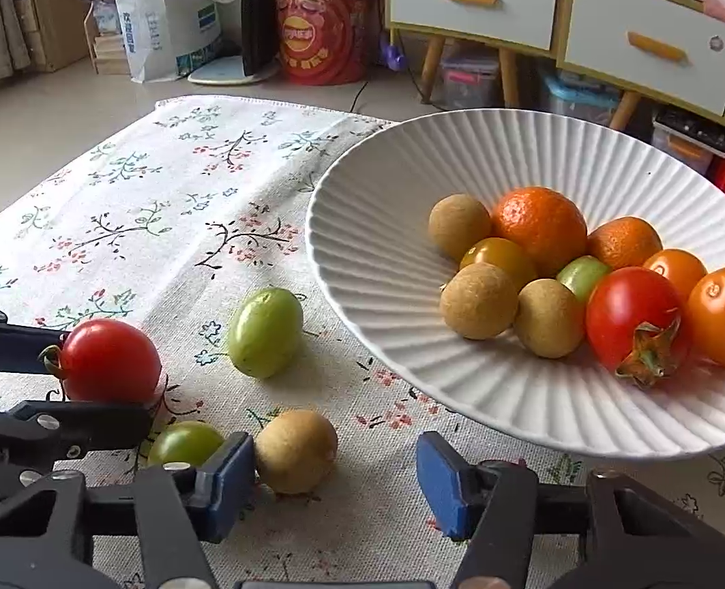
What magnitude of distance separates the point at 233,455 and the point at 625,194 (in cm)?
22.4

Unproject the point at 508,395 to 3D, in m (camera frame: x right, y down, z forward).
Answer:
(0.042, 0.028, 0.138)

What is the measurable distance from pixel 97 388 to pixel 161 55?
57.78 inches

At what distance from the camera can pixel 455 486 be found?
0.317 feet

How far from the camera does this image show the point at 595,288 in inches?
6.18

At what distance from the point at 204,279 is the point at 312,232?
7.1 centimetres

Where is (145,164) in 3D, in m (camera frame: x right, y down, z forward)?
(-0.144, -0.089, 0.311)

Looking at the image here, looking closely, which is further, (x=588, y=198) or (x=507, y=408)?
(x=588, y=198)

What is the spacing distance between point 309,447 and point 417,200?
0.127 metres

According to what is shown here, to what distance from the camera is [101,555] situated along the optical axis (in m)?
0.131

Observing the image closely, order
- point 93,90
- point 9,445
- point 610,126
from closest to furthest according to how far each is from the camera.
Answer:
point 9,445 < point 610,126 < point 93,90

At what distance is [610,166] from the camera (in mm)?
241

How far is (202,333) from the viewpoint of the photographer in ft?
0.664

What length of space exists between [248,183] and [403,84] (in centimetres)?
107.1

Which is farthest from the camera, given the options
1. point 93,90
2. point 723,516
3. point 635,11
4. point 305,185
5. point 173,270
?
point 93,90

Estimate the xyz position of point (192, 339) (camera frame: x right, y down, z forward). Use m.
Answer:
(-0.070, 0.018, 0.200)

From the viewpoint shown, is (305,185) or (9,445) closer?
(9,445)

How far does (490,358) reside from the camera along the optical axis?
0.160 metres

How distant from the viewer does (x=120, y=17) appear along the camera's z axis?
1.238 m

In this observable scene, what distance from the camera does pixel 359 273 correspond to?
6.92 inches

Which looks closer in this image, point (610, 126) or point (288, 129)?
point (288, 129)

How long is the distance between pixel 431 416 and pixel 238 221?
0.452 feet

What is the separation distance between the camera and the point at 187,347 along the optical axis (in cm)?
19.7
